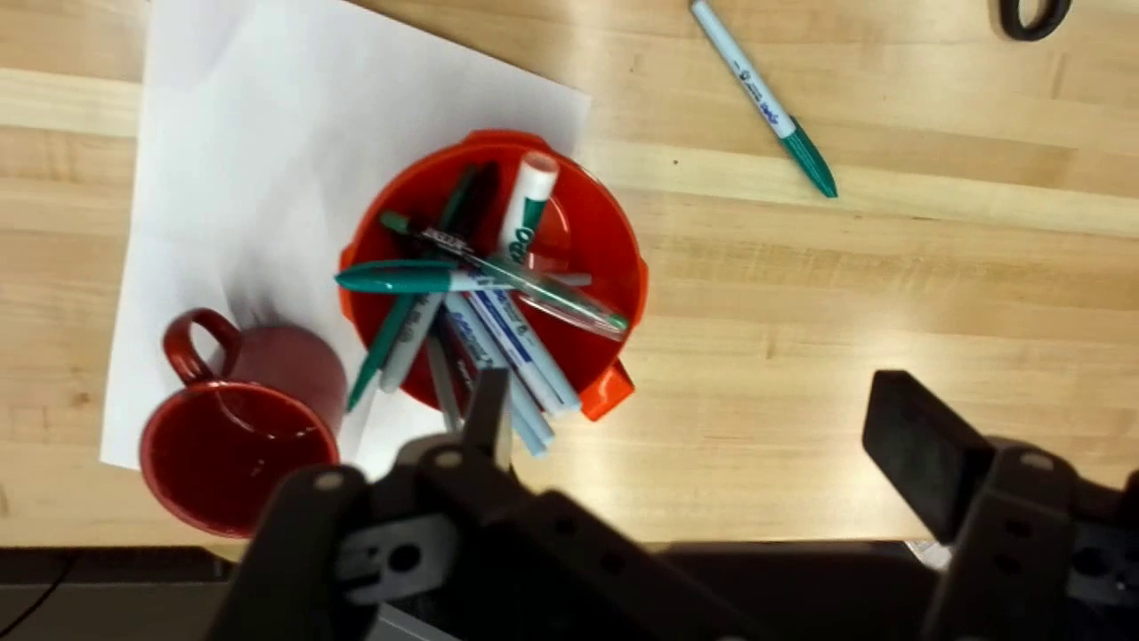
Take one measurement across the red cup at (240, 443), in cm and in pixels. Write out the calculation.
True size ≈ 11.2 cm
Opposite edges: (222, 535), (264, 327)
Apparent size = sqrt((264 - 222)^2 + (535 - 327)^2) = 212 px
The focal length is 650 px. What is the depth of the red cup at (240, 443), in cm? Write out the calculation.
Depth = focal length * true size / apparent size = 650 * 11.2 / 212 = 34.3 cm
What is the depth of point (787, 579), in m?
0.089
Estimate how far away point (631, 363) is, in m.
0.422
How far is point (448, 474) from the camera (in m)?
0.109
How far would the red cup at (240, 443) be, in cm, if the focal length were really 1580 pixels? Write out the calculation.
Depth = focal length * true size / apparent size = 1580 * 11.2 / 212 = 83.5 cm
